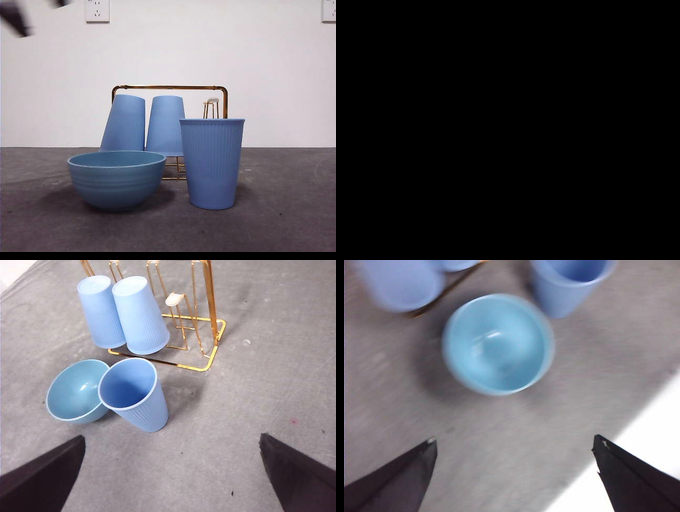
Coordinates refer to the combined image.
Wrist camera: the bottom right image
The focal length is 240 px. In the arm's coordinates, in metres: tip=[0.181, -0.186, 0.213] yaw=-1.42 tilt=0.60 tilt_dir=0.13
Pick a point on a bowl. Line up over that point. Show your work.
Bowl: at (497, 344)
Where the gripper would land: (515, 443)
Offset right in the image: about -0.024 m
Offset up in the image: about 0.130 m
Image right, in the arm's axes = (cos(yaw), sin(yaw)) = (cos(-1.42), sin(-1.42)) = (0.150, -0.989)
Image up, in the arm's axes = (-sin(yaw), cos(yaw)) = (0.989, 0.150)
Move = offset right * image right + offset up * image up = -0.024 * (0.150, -0.989) + 0.130 * (0.989, 0.150) = (0.125, 0.043) m
Target = tip + move = (0.181, -0.186) + (0.125, 0.043) = (0.306, -0.143) m
Length of the move = sqrt(0.125^2 + 0.043^2) = 0.132 m
Already lined up (within 0.02 m)? 0.132 >= 0.02, so no
